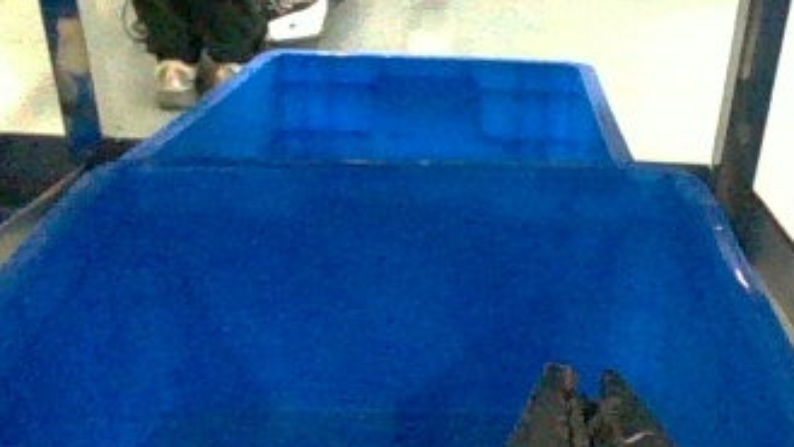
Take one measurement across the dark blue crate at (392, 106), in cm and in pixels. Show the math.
Actual size ≈ 33.8 cm
Edge pixels: (204, 104), (609, 109)
Apparent size = √((609 - 204)² + (109 - 104)²) = 405 px
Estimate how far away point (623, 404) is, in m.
0.09
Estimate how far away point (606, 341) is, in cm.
57.5
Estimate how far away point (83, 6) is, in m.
0.94
